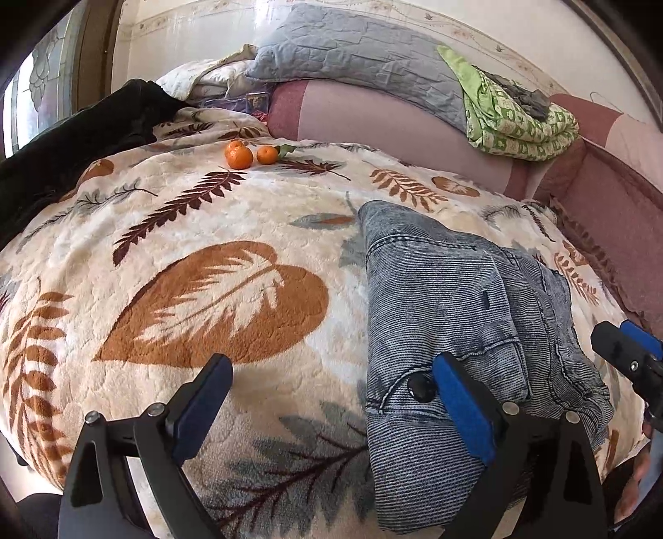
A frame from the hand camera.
The estimated depth of the green quilt near <518, 120> from the camera is 39.6 centimetres.
The camera sees the pink bolster near <373, 120> at a depth of 53.7 centimetres.
Comparing the leaf-patterned blanket near <207, 298> with point <325, 461>, the nearer to the camera is point <325, 461>.
